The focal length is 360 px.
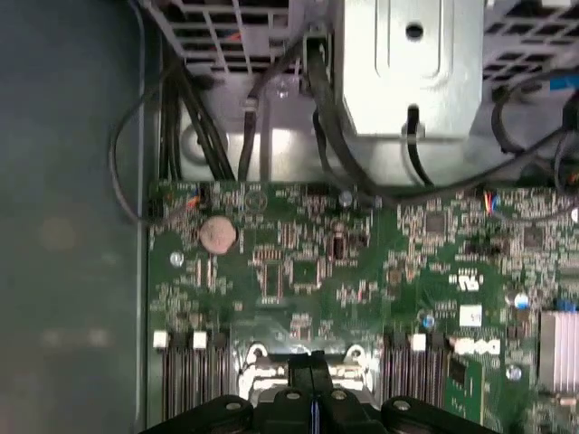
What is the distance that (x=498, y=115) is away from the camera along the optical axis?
0.629 feet

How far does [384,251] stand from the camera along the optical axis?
20.4cm

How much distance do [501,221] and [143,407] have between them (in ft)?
0.752

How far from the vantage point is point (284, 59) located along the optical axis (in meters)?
0.182

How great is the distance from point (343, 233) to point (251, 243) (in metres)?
0.051

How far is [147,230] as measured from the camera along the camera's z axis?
0.661 feet

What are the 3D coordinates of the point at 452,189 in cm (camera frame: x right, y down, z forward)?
(9.1, -1.7, 19.7)

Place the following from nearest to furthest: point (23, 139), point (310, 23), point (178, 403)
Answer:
point (23, 139) < point (310, 23) < point (178, 403)

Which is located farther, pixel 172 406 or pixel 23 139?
pixel 172 406

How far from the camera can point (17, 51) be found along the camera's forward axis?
4.14 inches

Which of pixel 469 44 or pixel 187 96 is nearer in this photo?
pixel 469 44

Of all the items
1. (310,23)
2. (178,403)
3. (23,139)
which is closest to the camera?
(23,139)

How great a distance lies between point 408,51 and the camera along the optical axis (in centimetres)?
12.1

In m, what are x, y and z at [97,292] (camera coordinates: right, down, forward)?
(-0.080, 0.030, 0.150)

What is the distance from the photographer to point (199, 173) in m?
0.217

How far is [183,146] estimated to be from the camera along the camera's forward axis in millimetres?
217

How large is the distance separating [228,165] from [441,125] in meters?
0.126

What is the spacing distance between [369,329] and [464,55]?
0.145 m

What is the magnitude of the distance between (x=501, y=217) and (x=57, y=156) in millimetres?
219

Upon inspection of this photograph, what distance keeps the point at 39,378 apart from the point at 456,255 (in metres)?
0.201

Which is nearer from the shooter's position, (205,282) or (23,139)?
(23,139)

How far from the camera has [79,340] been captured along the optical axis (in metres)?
0.135

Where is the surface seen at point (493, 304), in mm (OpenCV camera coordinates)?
(119, 48, 206)
